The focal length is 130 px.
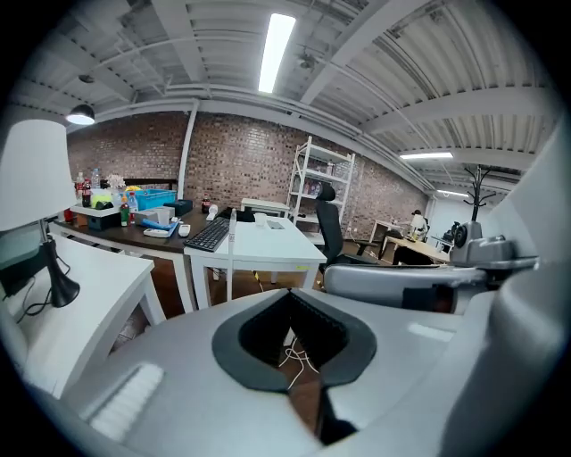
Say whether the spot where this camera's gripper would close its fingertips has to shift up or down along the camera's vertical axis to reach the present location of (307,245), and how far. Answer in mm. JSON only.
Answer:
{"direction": "down", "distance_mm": 62}

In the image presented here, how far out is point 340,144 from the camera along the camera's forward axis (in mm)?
2748

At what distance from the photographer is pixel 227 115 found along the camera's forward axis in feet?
6.611

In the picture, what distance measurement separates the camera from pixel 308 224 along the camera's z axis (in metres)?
3.097

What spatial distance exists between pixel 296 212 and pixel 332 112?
241.6cm

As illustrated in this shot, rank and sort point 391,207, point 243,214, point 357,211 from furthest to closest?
point 391,207, point 357,211, point 243,214

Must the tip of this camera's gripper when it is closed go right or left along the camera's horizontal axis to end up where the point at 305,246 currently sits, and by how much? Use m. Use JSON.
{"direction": "right", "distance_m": 0.096}

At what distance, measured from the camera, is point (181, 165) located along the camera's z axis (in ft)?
6.310

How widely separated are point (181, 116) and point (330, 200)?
10.146 feet

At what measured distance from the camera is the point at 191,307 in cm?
54.4

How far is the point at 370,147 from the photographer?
2.776 meters

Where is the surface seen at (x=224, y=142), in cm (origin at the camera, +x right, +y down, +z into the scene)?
(-115.0, -153.5, 214.9)

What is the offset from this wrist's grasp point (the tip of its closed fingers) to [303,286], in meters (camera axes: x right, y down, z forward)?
(0.078, 0.244, 0.501)

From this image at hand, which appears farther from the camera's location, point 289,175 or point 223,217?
point 289,175

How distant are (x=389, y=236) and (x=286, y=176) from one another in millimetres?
2122

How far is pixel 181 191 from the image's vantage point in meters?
2.031

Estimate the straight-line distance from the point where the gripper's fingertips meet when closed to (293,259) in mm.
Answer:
459

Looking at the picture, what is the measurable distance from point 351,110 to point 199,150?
3122 mm

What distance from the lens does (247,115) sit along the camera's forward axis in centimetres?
210.0

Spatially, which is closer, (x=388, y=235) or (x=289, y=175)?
(x=388, y=235)

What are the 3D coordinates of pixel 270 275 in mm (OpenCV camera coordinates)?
(-188, 628, 1587)

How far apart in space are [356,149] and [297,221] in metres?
2.361

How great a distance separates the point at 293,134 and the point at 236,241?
8.918ft

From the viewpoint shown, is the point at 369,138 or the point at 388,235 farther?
the point at 369,138

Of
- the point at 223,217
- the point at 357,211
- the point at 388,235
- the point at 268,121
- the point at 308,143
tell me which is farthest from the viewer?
the point at 357,211

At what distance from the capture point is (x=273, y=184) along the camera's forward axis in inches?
103.94

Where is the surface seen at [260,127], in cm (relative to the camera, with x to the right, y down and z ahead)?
(-50.5, -189.7, 225.4)
